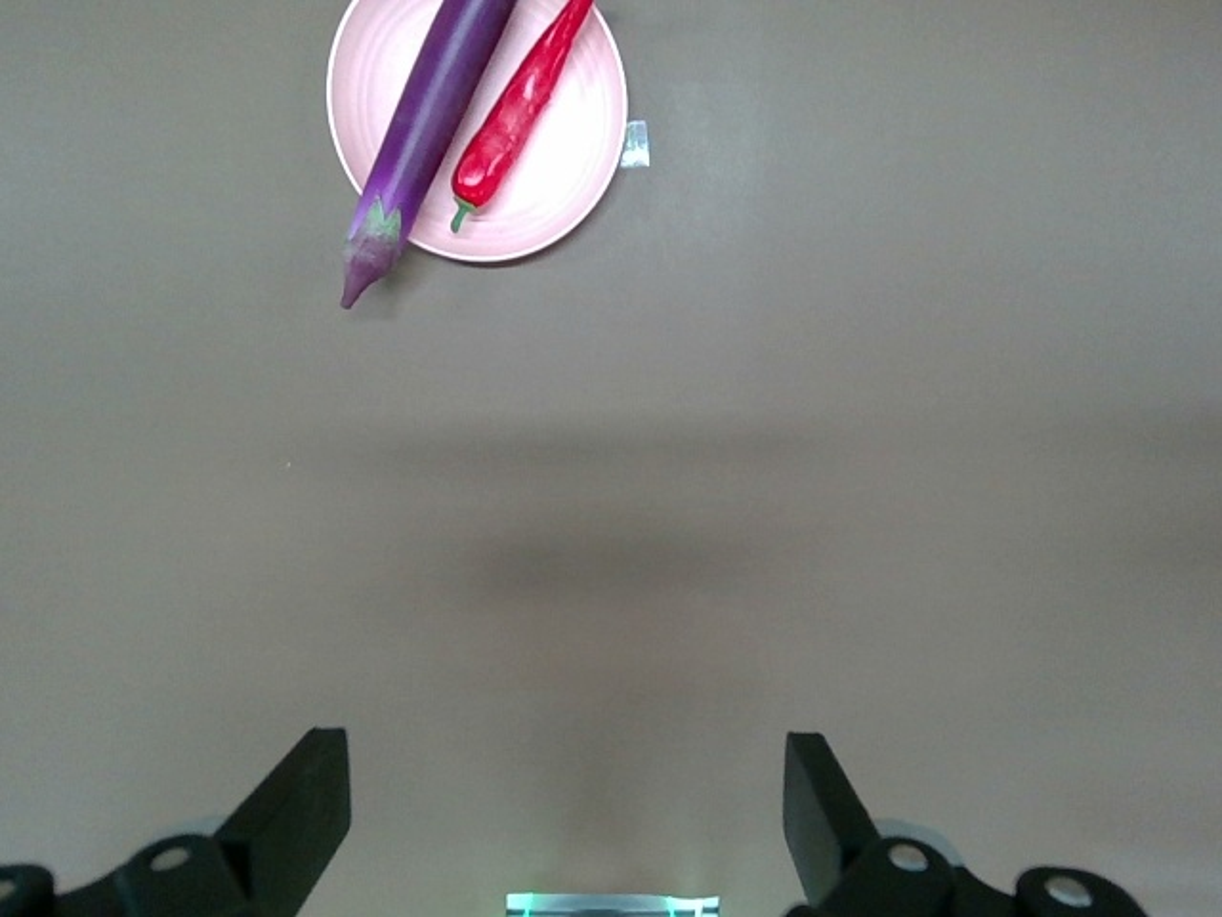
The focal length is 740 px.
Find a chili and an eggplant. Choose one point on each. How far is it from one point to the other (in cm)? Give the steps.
Chili: pixel (520, 106), depth ≈ 48.5 cm
Eggplant: pixel (424, 134), depth ≈ 46.6 cm
Gap in the image plane ≈ 6.4 cm
Depth gap = 48.5 - 46.6 = 1.9 cm
Total distance = sqrt(gap in the image plane^2 + depth gap^2) = sqrt(6.4^2 + 1.9^2) = 6.7 cm
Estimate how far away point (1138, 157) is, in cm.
51.8
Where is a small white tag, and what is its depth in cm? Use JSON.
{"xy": [634, 144], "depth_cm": 51.5}
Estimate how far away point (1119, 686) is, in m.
0.62
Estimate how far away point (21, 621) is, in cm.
60.0
